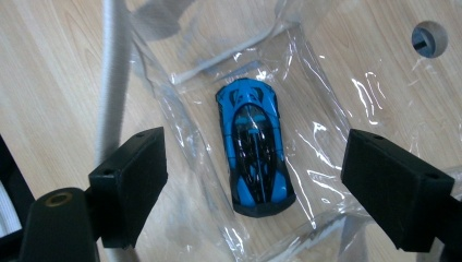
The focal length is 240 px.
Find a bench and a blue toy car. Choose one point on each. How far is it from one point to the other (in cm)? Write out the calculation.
Bench: at (429, 37), depth: about 30.9 cm
Blue toy car: at (253, 146), depth: about 25.7 cm
Gap across the image: about 27.5 cm
Depth gap = 30.9 - 25.7 = 5.2 cm
Distance = sqrt(gap across the image^2 + depth gap^2) = sqrt(27.5^2 + 5.2^2) = 28.0 cm
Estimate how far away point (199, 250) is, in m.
0.275
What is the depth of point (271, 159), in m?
0.257
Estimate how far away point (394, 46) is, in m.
0.305
